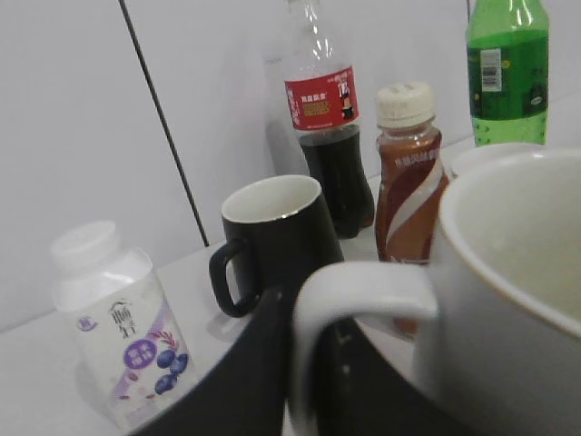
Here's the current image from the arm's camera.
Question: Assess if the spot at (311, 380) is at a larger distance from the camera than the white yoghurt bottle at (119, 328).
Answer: No.

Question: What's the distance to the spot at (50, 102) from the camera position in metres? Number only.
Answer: 0.38

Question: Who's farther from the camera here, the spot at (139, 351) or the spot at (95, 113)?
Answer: spot at (95, 113)

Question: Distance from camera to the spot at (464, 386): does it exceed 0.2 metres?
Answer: No.

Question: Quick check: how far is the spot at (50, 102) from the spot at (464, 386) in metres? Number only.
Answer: 0.40

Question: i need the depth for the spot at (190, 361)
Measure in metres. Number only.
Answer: 0.29

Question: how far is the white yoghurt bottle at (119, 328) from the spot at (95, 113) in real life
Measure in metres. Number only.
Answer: 0.22

